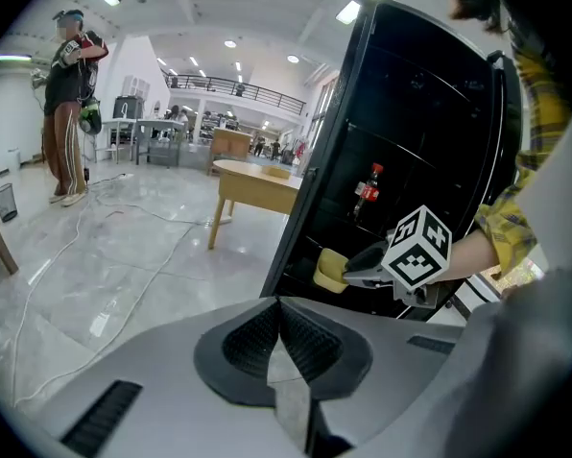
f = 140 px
depth from camera for the wooden table at (256, 181)
Answer:
Roughly 586 mm from the viewpoint.
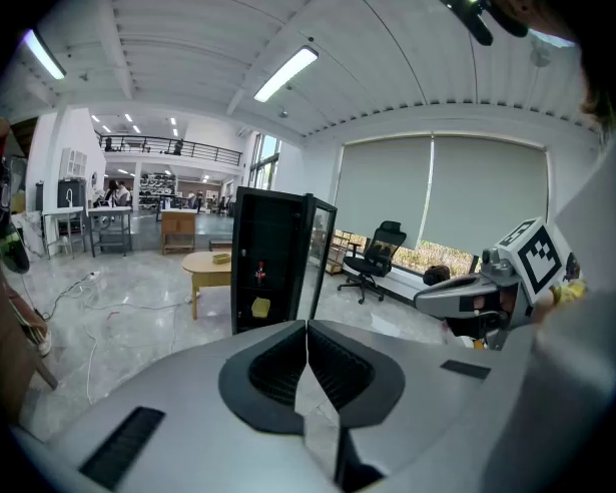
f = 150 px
depth from camera for the spot at pixel (401, 148)
Answer:
Roughly 1936 mm from the viewpoint.
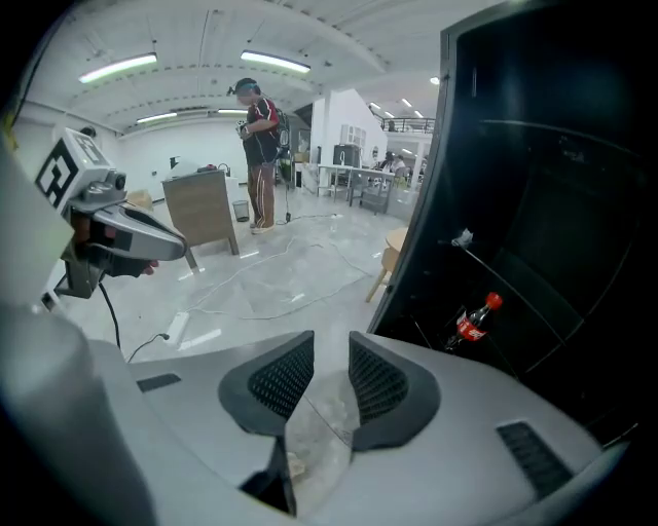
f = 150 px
depth from camera for the spot at pixel (217, 201)
Answer:
Roughly 1001 mm from the viewpoint.
